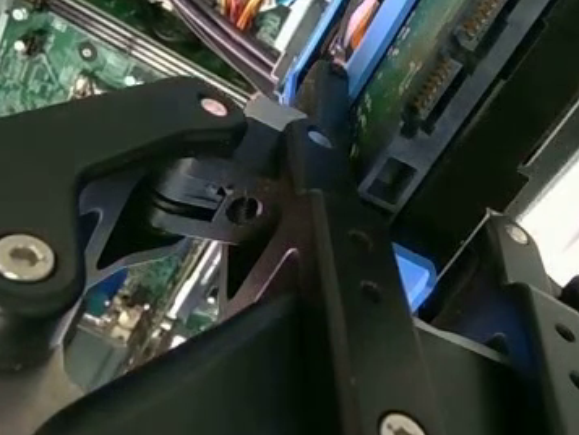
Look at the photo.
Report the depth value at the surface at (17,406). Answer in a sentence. The depth is 2.7 in.
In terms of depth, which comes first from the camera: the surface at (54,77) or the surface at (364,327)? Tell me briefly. The surface at (364,327), I think.
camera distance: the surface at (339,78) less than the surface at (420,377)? no
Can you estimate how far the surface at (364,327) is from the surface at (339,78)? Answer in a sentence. My estimate is 3.6 in.
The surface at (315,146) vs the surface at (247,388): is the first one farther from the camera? yes
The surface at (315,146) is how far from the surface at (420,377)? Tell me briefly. Roughly 2.0 in.
